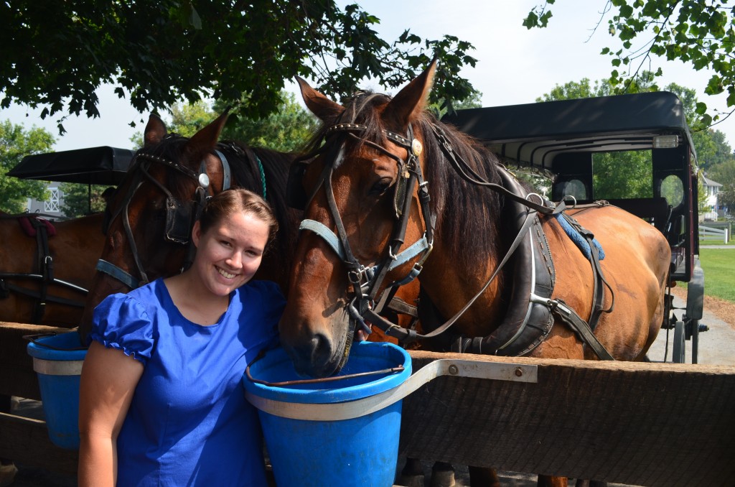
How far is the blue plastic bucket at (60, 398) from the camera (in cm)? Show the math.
Opposite edges: (48, 335), (77, 449)
Physical size ~ 36.6 cm
Size in the image = sqrt((77 - 48)**2 + (449 - 335)**2) = 118 px
Focal length ~ 550 px
Distance from the camera = focal length * physical size / size in the image = 550 * 36.6 / 118 = 170.6 cm
